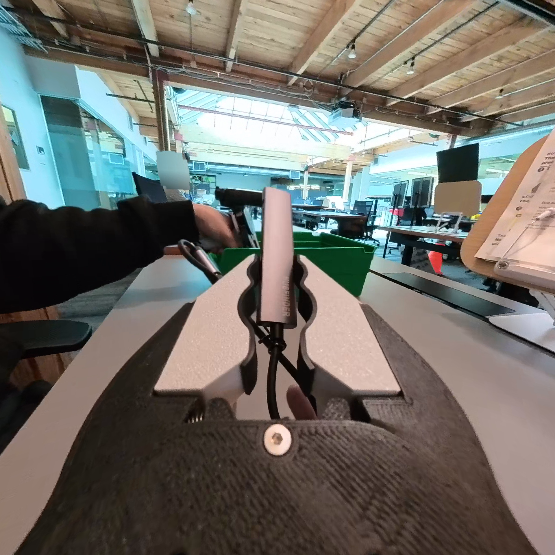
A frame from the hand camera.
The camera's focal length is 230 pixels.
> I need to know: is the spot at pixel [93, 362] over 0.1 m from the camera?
yes
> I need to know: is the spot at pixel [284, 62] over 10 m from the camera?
no
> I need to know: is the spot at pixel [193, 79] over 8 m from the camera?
no
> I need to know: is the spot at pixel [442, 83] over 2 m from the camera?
yes
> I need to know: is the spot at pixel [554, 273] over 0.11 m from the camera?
yes
